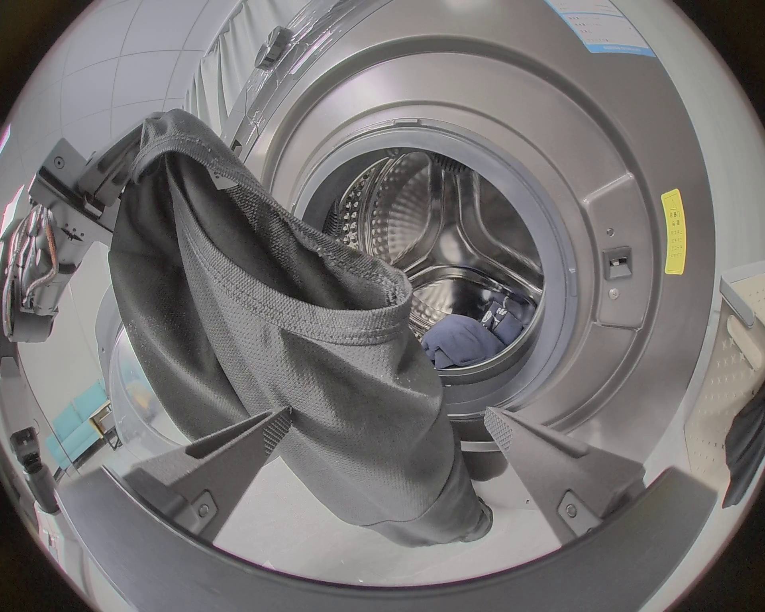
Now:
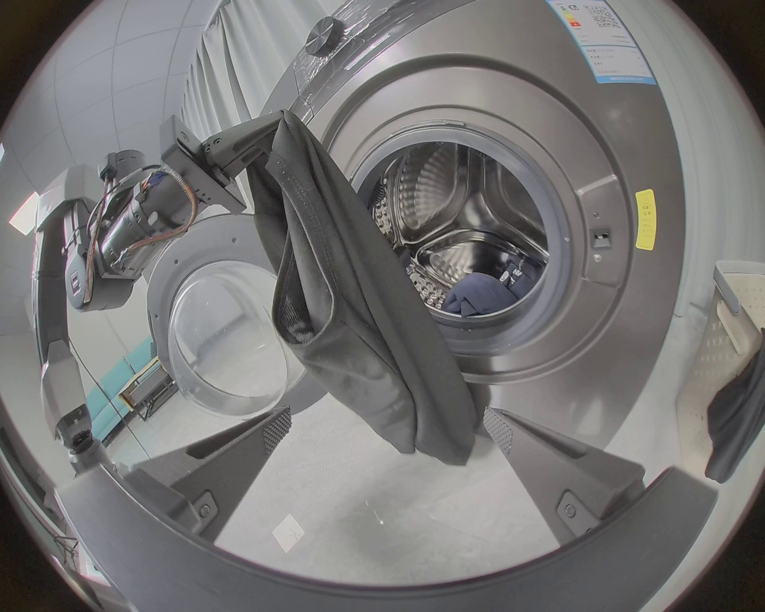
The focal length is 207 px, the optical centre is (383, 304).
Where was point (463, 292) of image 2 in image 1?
[436, 340]
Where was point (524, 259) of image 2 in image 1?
[509, 296]
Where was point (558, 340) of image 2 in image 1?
[558, 401]
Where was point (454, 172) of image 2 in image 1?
[427, 205]
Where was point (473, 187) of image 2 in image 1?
[448, 219]
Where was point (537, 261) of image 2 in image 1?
[523, 297]
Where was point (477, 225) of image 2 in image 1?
[455, 261]
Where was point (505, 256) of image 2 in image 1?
[487, 293]
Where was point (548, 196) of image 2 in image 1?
[544, 210]
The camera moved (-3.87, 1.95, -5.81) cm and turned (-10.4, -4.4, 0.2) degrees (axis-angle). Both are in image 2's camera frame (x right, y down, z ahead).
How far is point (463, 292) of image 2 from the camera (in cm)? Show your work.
Match in image 1: (436, 340)
Lens distortion: small
Corrected for the turn = (436, 340) rotated by (10.4, 4.4, -0.2) degrees = (452, 302)
Disparity in x = 452 - 463 = -11 px
Pixels from centre = 452 - 383 = 69 px
Depth = (focal length * move right - pixels from centre * move ahead) / disparity = (207 * (-3.87) - 69 * (-5.81)) / (-11) = (-801.09 - (-400.89)) / (-11) = -400.2 / (-11) = 36.4 cm
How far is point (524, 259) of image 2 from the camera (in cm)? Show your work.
Match in image 1: (509, 296)
Lens distortion: too large to triangulate
Estimated depth ~ 44.0 cm
